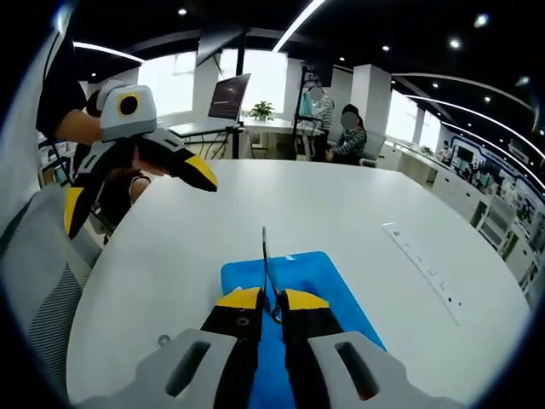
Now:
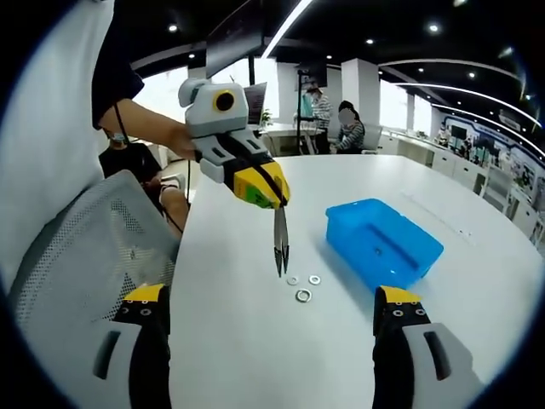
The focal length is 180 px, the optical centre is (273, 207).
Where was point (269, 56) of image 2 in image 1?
[280, 50]
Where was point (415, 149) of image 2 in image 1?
[417, 165]
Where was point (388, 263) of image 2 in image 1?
hidden
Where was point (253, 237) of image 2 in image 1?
[153, 271]
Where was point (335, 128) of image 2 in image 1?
[336, 131]
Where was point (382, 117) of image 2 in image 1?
[389, 126]
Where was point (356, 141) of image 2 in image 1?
[356, 148]
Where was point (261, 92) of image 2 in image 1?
[243, 84]
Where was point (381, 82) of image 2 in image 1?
[393, 91]
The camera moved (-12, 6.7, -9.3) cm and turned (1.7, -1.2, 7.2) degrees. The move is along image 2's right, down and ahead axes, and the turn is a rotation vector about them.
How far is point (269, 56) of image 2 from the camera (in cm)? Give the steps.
In image 1: (280, 50)
Lens distortion: too large to triangulate
Estimated depth: about 329.6 cm
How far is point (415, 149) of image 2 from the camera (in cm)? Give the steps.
In image 1: (417, 165)
Lens distortion: too large to triangulate
Estimated depth: about 230.2 cm
